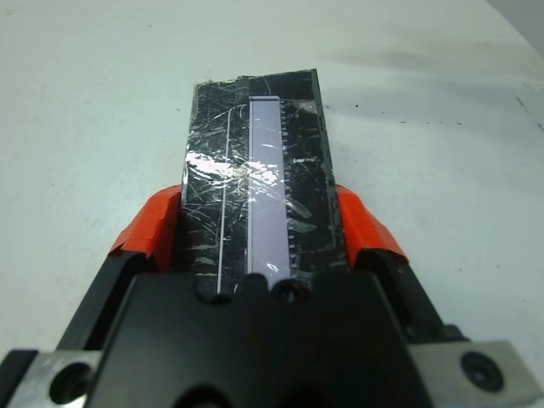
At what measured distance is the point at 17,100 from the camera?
0.204 m

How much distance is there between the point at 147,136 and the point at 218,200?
0.361 ft

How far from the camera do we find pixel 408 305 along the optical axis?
68 millimetres

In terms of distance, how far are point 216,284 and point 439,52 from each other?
283 millimetres

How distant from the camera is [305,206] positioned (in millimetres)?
105

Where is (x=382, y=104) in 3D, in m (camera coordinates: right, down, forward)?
(0.082, -0.074, 0.207)

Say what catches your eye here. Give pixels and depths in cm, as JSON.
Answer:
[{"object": "black lid", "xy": [260, 185], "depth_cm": 11.1}]

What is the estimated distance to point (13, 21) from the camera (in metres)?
0.295

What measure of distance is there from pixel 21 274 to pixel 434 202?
228 mm

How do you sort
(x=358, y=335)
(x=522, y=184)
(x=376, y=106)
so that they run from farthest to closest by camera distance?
(x=376, y=106) > (x=522, y=184) > (x=358, y=335)

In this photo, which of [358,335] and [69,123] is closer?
[358,335]

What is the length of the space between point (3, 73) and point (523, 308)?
0.414 meters

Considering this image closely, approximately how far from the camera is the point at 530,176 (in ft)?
0.551

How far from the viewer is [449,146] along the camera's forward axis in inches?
7.19

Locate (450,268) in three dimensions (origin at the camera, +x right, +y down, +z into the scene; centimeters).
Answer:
(8.7, 3.2, 13.4)

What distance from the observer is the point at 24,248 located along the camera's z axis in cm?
13.3

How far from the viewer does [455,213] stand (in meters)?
0.153

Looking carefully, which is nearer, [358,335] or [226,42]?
[358,335]
